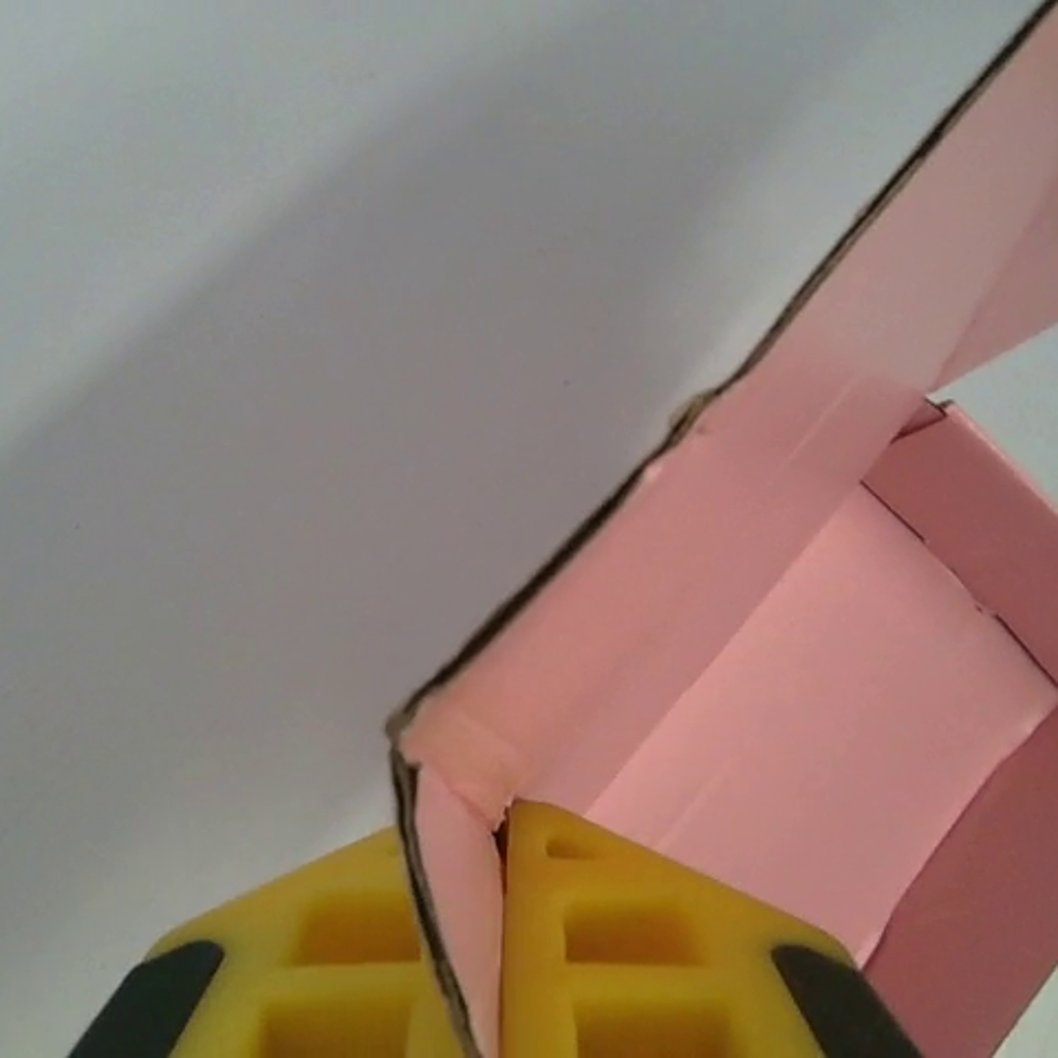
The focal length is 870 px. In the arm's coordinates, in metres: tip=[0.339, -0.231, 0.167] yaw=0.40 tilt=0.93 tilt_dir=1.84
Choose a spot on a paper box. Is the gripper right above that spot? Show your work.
Paper box: pixel (827, 662)
Spot straight below the gripper: (416, 915)
Offset right in the picture ~ 0.120 m
Offset up in the picture ~ 0.070 m
Picture right, in the arm's axes = (cos(yaw), sin(yaw)) = (cos(0.40), sin(0.40)) = (0.921, 0.389)
Picture up, in the arm's axes = (-sin(yaw), cos(yaw)) = (-0.389, 0.921)
Move = offset right * picture right + offset up * picture up = 0.120 * (0.921, 0.389) + 0.070 * (-0.389, 0.921) = (0.083, 0.111) m
Target = tip + move = (0.339, -0.231) + (0.083, 0.111) = (0.422, -0.120) m
Length of the move = sqrt(0.083**2 + 0.111**2) = 0.139 m
Lined up (within 0.02 m)? 0.139 >= 0.02, so no
